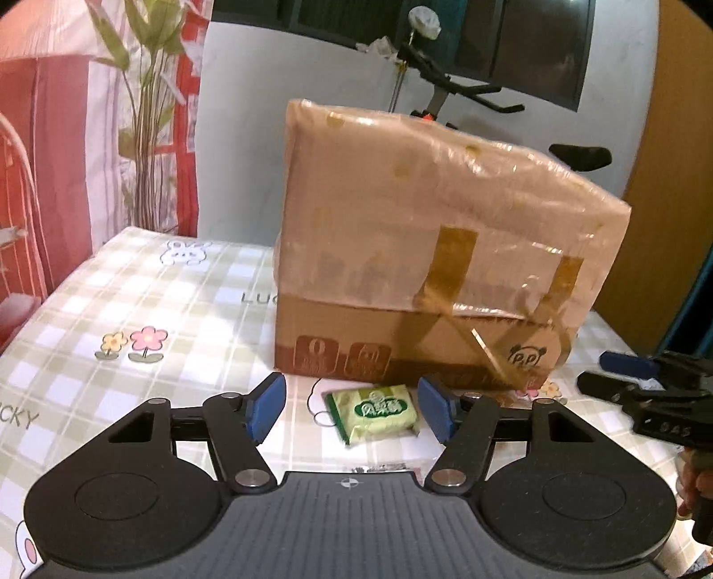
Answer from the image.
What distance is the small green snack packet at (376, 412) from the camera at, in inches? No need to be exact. 10
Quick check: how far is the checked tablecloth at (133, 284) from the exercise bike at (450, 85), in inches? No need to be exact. 43
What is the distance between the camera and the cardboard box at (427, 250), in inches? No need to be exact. 9
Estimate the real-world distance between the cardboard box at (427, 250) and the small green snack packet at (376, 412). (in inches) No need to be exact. 5
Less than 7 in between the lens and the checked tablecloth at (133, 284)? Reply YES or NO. NO
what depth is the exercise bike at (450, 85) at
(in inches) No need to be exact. 37
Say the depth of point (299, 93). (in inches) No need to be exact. 44
